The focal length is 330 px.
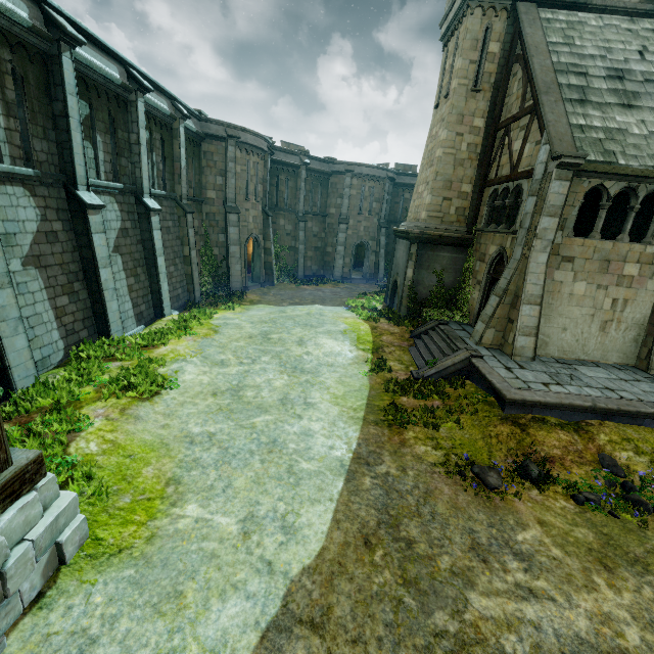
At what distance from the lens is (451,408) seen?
10.0 metres

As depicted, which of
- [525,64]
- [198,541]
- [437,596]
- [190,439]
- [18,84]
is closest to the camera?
[437,596]

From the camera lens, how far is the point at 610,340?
12.2 meters

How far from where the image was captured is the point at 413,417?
9672mm

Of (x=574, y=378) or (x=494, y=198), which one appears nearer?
(x=574, y=378)

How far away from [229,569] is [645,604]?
661cm

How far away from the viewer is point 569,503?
23.2 feet

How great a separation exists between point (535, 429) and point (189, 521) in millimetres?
8742

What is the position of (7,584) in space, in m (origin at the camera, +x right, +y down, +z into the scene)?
(-3.74, 3.01, 3.83)

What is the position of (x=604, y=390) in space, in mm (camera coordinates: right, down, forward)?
(8418, 1938, 9922)

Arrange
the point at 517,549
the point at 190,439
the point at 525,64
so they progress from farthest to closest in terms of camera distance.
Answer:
the point at 525,64, the point at 190,439, the point at 517,549

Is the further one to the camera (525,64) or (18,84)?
(525,64)

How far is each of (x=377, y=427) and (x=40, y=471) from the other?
7069 millimetres

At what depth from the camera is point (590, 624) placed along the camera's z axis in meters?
4.84

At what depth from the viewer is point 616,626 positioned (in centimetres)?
485

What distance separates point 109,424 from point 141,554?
3492 mm

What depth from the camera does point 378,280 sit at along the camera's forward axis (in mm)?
32375

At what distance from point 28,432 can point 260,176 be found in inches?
831

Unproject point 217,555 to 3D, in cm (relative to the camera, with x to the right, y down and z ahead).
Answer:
(-177, 369, 528)

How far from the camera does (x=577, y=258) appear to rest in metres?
11.6

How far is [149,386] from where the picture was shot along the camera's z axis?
8992mm

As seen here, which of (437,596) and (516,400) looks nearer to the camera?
(437,596)

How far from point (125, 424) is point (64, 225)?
22.7ft
